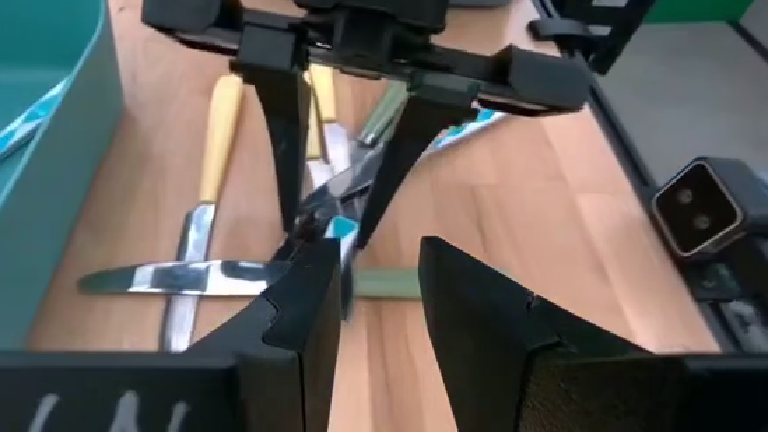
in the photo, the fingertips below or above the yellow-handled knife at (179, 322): above
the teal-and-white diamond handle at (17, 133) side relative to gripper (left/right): left
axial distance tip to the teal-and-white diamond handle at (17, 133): 17.8 centimeters
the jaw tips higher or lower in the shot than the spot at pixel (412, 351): higher
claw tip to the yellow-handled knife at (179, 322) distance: 15.4 centimeters
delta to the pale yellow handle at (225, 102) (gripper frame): left 8.7 centimeters, up 0.2 centimeters, forward 21.5 centimeters
